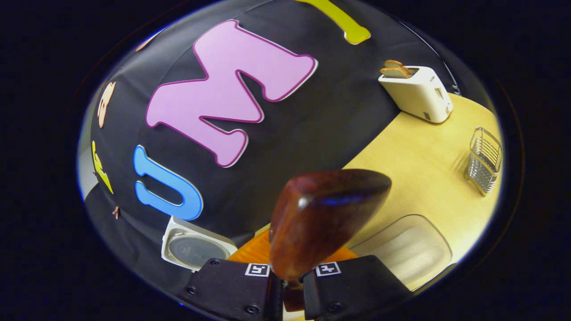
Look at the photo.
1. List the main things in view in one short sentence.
There are colourful letters on a black backdrop, a white toaster, a silver wire object, a pale tray, a white-framed item and a glossy brown object in a gripper.
2. How far is it from the surface at (336,154) over to the surface at (392,216), in metres? Tell me briefly.
0.275 meters or so.
3. is the spot located at (321,218) more distant from the lens than the surface at (201,88)
No.
4. How far is it from the spot located at (321,218) over to the surface at (201,88), in metres? Tell me briefly.
About 0.337 meters apart.
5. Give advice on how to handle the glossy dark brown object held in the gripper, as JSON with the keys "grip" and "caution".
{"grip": "Hold it firmly by its narrow lower end", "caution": "Its smooth surface may be slippery, so move it slowly and avoid knocking it"}
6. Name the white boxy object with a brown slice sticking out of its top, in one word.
Toaster
